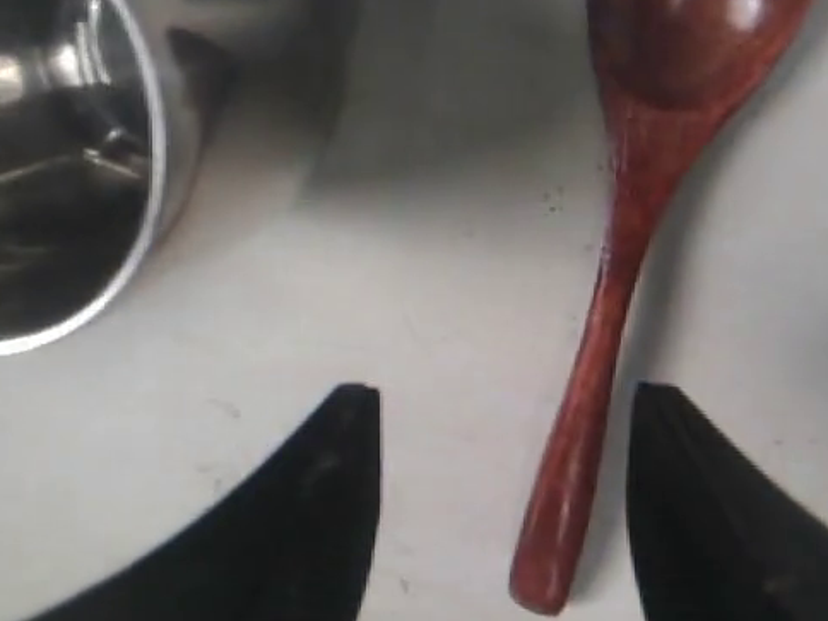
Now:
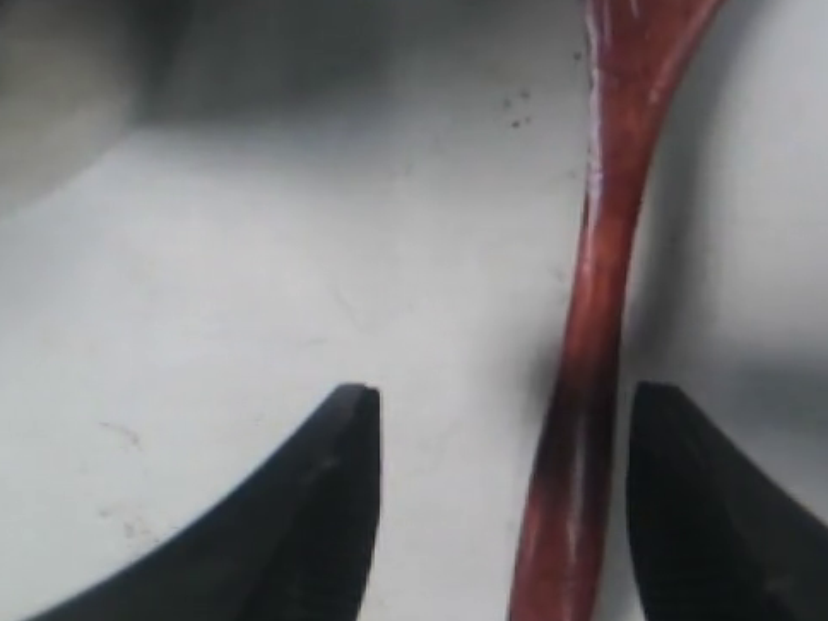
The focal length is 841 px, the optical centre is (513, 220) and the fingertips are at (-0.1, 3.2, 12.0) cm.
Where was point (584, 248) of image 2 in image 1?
[594, 305]
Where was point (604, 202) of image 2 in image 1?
[612, 274]
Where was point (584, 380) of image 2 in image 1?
[587, 398]
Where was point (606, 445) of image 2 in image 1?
[598, 444]
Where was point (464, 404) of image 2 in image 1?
[493, 410]
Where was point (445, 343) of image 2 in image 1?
[484, 363]
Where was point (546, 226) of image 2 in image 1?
[567, 284]
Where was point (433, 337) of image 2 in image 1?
[475, 359]
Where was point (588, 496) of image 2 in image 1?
[581, 481]
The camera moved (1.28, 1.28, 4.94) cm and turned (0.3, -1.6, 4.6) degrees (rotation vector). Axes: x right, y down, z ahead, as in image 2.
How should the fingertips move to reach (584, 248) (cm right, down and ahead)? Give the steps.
Match in image 1: (594, 305)
Lens distortion: small
With the camera's turn undone = (594, 305) rotated by (-0.3, 1.6, -4.6) degrees = (625, 302)
Disparity in y = 302 − 248 = 54 px
Pixels from centre = 302 − 220 = 82 px
Depth = (focal length × move down − pixels from centre × move ahead) / disparity = (841 × 1.28 − 82 × 4.94) / 54 = (1076.48 − 405.08) / 54 = 671.4 / 54 = 12.4 cm
Right of the camera = (x − centre x) × depth / focal length = (584 − 513) × 12.4 / 841 = 1.0 cm
Down from the camera = (y − centre y) × depth / focal length = (248 − 220) × 12.4 / 841 = 0.4 cm
Offset = (right, down, depth) − fingertips = (1.0, 0.4, 12.4) − (-0.1, 3.2, 12.0) = (1.1, -2.8, 0.4) cm
Between the fingers? no
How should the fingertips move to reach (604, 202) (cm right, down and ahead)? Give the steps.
Match in image 1: (612, 274)
Lens distortion: small
With the camera's turn undone = (612, 274) rotated by (-0.3, 1.6, -4.6) degrees = (640, 270)
Disparity in y = 270 − 202 = 68 px
Pixels from centre = 270 − 220 = 50 px
Depth = (focal length × move down − pixels from centre × move ahead) / disparity = (841 × 1.28 − 50 × 4.94) / 68 = (1076.48 − 247) / 68 = 829.48 / 68 = 12.2 cm
Right of the camera = (x − centre x) × depth / focal length = (604 − 513) × 12.2 / 841 = 1.3 cm
Down from the camera = (y − centre y) × depth / focal length = (202 − 220) × 12.2 / 841 = -0.3 cm
Offset = (right, down, depth) − fingertips = (1.3, -0.3, 12.2) − (-0.1, 3.2, 12.0) = (1.4, -3.5, 0.2) cm
Between the fingers? no
